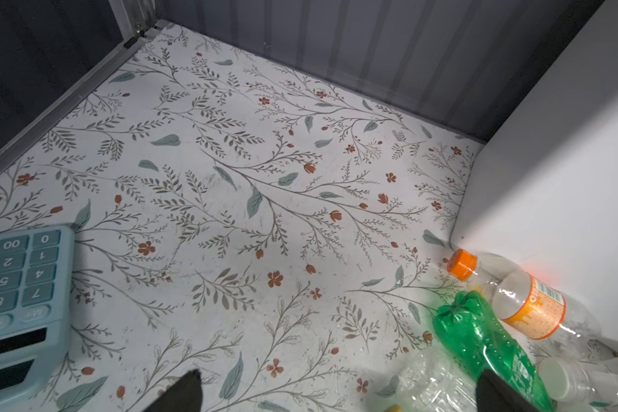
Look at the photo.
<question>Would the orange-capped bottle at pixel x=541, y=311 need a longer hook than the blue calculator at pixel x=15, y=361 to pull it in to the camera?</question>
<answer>yes</answer>
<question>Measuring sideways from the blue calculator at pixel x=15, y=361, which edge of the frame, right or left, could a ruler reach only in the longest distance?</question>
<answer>right</answer>
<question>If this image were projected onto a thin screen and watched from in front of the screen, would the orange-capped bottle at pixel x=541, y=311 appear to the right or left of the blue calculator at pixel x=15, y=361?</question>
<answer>right</answer>
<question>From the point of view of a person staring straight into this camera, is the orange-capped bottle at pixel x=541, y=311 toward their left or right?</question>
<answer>left</answer>
